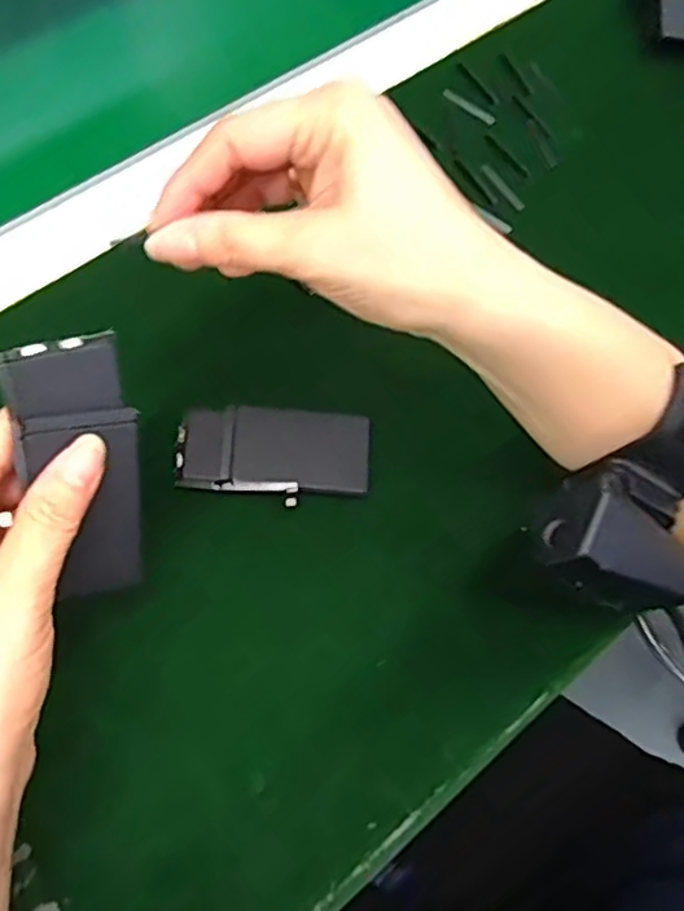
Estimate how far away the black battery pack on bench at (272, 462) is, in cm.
33.0
